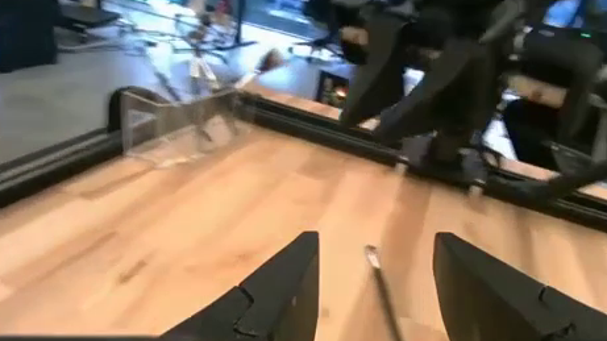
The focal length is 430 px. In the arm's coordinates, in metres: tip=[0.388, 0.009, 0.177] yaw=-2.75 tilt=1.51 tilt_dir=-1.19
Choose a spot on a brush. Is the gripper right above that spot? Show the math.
Brush: at (389, 314)
Where the gripper would land: below the image
Gap right in the image ≈ 0.059 m
Gap up in the image ≈ 0.189 m
Image right, in the arm's axes = (cos(yaw), sin(yaw)) = (cos(-2.75), sin(-2.75)) = (-0.924, -0.382)
Image up, in the arm's axes = (-sin(yaw), cos(yaw)) = (0.382, -0.924)
Move = gap right × image right + gap up × image up = 0.059 × (-0.924, -0.382) + 0.189 × (0.382, -0.924) = (0.018, -0.197) m
New position = tip + move = (0.388, 0.009) + (0.018, -0.197) = (0.406, -0.188) m
Length of the move = √(0.018² + (-0.197)²) = 0.198 m
Lined up (within 0.02 m)? 0.198 ≥ 0.02, so no
